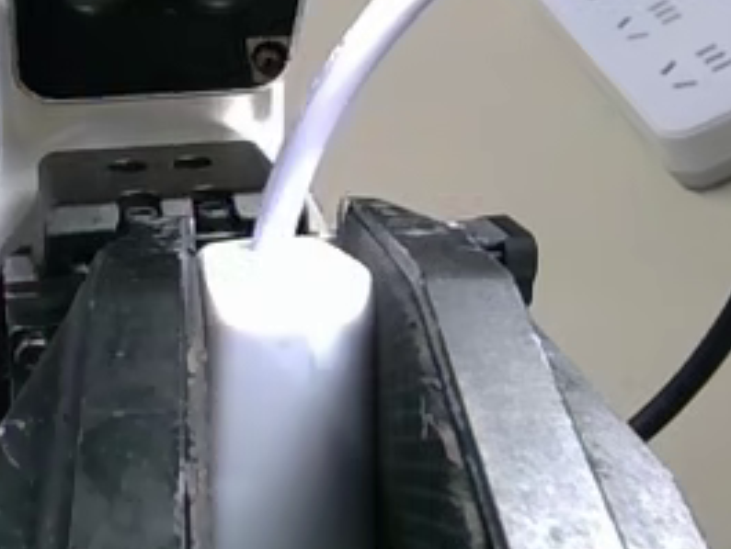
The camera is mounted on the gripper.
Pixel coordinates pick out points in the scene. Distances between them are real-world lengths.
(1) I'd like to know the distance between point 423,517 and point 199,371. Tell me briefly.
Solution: Point 423,517 and point 199,371 are 0.7 in apart.
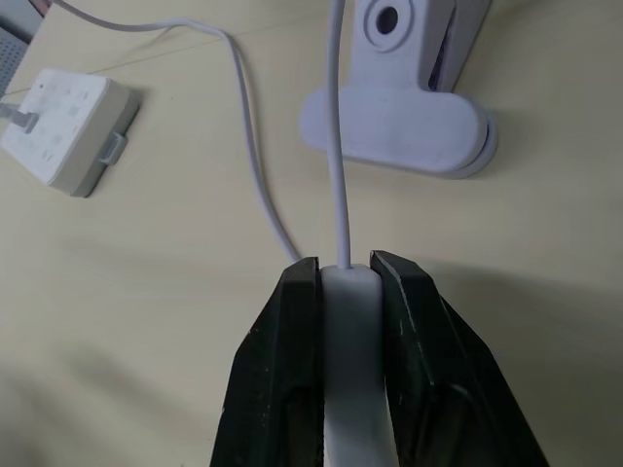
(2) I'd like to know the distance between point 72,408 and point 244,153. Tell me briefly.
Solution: Point 72,408 and point 244,153 are 6.9 in apart.
